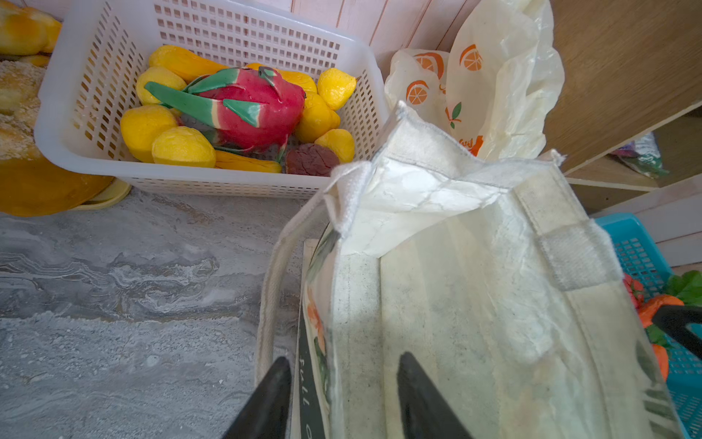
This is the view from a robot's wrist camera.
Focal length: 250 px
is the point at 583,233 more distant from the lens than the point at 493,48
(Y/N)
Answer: N
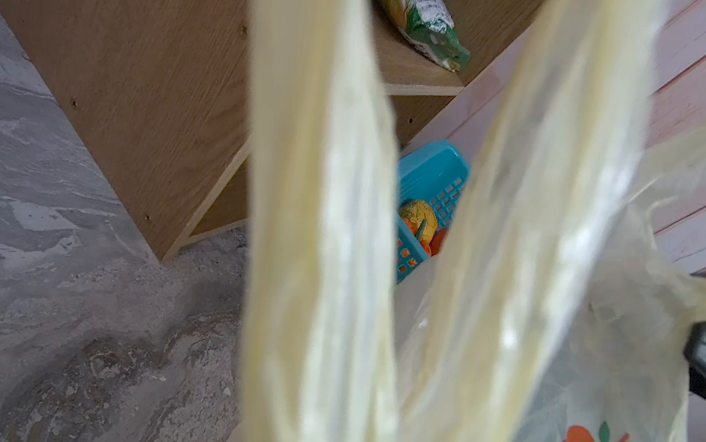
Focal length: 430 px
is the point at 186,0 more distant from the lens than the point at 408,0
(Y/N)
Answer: N
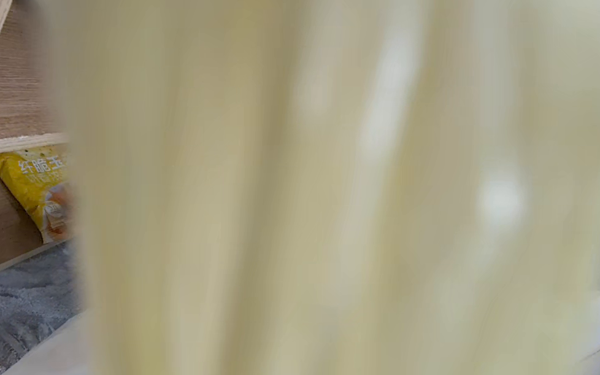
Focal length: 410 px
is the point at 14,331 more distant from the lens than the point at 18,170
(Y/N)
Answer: N
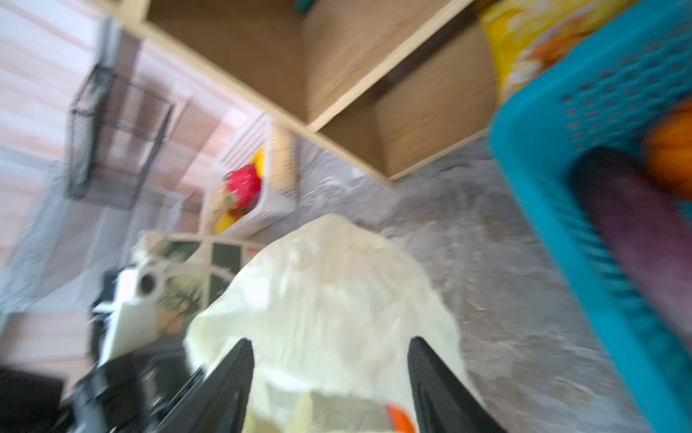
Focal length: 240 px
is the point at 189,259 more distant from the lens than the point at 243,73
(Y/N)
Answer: Y
